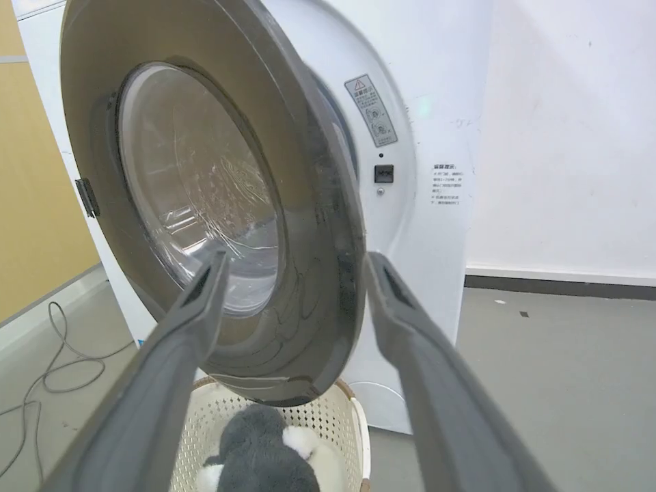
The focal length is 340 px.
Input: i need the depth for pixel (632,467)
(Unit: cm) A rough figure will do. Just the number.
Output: 54
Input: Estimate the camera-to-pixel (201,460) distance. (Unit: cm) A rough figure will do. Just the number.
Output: 53
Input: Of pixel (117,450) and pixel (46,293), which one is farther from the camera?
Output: pixel (46,293)
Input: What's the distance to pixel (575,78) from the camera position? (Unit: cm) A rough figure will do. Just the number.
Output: 71
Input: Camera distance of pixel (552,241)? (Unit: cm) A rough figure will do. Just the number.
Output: 86
